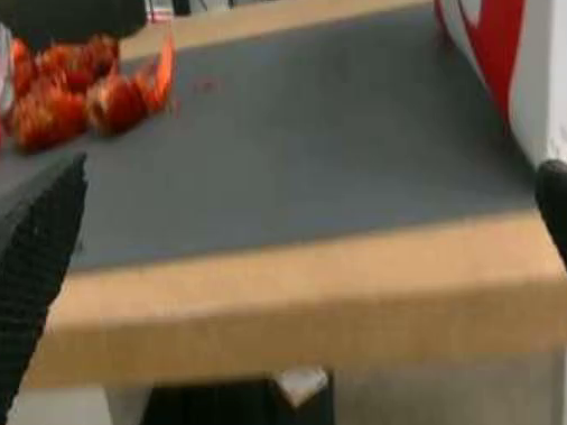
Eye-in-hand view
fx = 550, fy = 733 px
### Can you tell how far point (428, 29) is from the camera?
45.9cm

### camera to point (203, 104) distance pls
39.1cm

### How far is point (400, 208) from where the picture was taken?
21.8cm

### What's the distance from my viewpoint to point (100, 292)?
20.9cm

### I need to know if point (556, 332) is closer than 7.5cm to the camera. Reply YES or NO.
NO

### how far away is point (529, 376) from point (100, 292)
127.5cm

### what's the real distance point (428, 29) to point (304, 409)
87.3cm

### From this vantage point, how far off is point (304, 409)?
121.2cm

